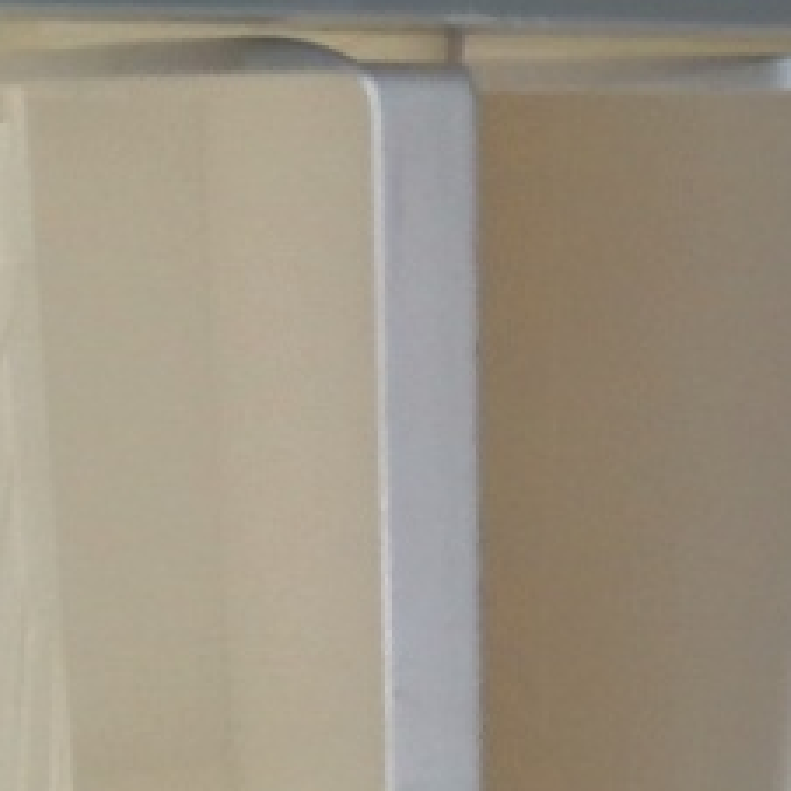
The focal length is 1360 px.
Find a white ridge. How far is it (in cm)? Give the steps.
Pixel: (428, 463)
Edges: (383, 670), (481, 667)
Size in the image = sqrt((481 - 383)^2 + (670 - 667)^2) = 98 px
Actual size: about 1.2 cm
Depth = focal length * actual size / size in the image = 1360 * 1.2 / 98 = 16.7 cm
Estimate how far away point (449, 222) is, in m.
0.153
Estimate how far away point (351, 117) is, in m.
0.159
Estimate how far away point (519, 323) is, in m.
0.195
